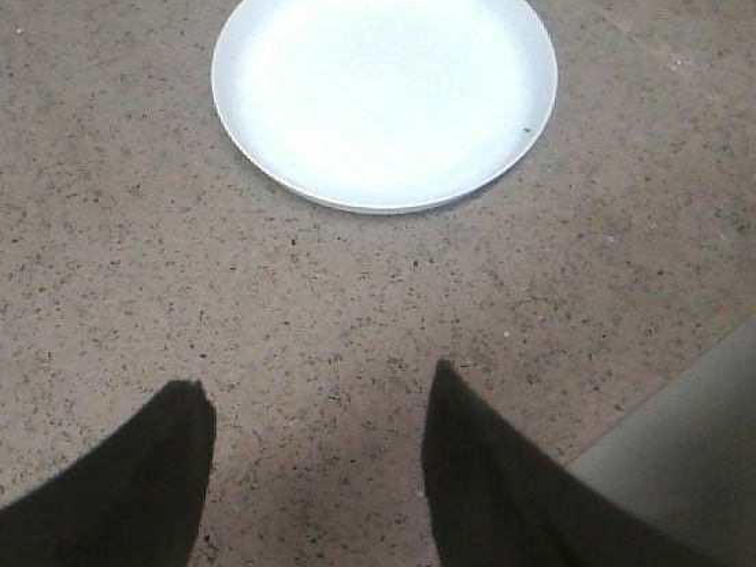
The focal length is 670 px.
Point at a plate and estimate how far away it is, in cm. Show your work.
Position in the image: (382, 93)
Edge pixels: (214, 95), (553, 95)
Size in the image = 553 - 214 = 339 px
Real size ~ 17.8 cm
Distance = focal length * real size / size in the image = 670 * 17.8 / 339 = 35.2 cm
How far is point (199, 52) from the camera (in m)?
0.396
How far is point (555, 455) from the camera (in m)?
0.285
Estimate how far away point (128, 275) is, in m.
0.332
